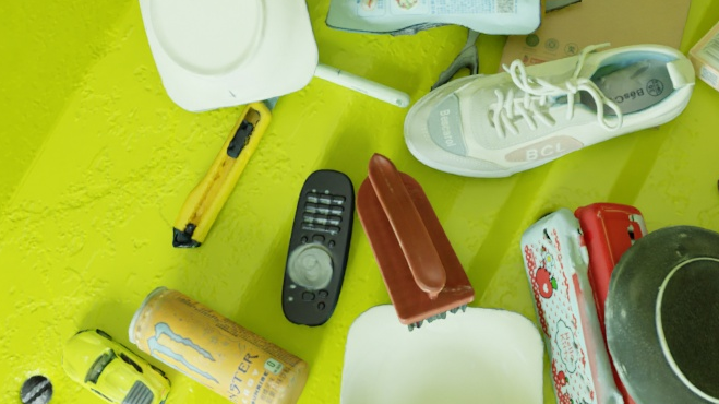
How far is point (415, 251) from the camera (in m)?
0.778
